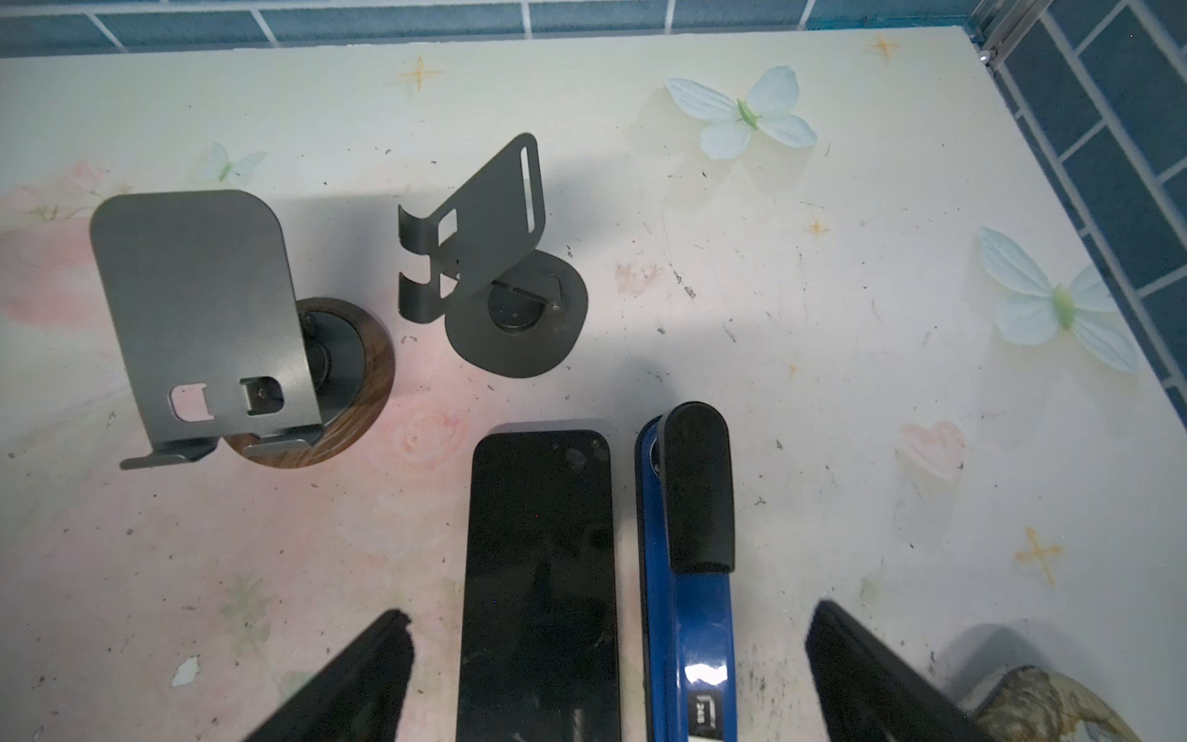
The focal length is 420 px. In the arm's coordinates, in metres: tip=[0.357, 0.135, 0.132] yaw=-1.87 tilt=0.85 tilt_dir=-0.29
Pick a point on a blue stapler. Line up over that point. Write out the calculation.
Blue stapler: at (687, 611)
Spot straight below the gripper: (599, 597)
Error right in the picture ≈ 0.033 m
Error up in the picture ≈ -0.002 m
Picture right, in the arm's axes = (cos(yaw), sin(yaw)) = (cos(-1.87), sin(-1.87)) = (-0.295, -0.956)
Picture up, in the arm's axes = (-sin(yaw), cos(yaw)) = (0.956, -0.295)
Move = error right * picture right + error up * picture up = 0.033 * (-0.295, -0.956) + (-0.002) * (0.956, -0.295) = (-0.012, -0.031) m
New position = tip + move = (0.357, 0.135) + (-0.012, -0.031) = (0.345, 0.104) m
Distance to move = sqrt((-0.012)^2 + (-0.031)^2) = 0.033 m
Already lined up (within 0.02 m)? 0.033 >= 0.02, so no
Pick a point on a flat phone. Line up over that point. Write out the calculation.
Flat phone: at (540, 579)
Spot straight below the gripper: (599, 597)
Error right in the picture ≈ -0.029 m
Error up in the picture ≈ 0.008 m
Picture right, in the arm's axes = (cos(yaw), sin(yaw)) = (cos(-1.87), sin(-1.87)) = (-0.295, -0.956)
Picture up, in the arm's axes = (-sin(yaw), cos(yaw)) = (0.956, -0.295)
Move = error right * picture right + error up * picture up = -0.029 * (-0.295, -0.956) + 0.008 * (0.956, -0.295) = (0.016, 0.025) m
New position = tip + move = (0.357, 0.135) + (0.016, 0.025) = (0.373, 0.160) m
Distance to move = sqrt(0.016^2 + 0.025^2) = 0.030 m
Already lined up (within 0.02 m)? 0.030 >= 0.02, so no
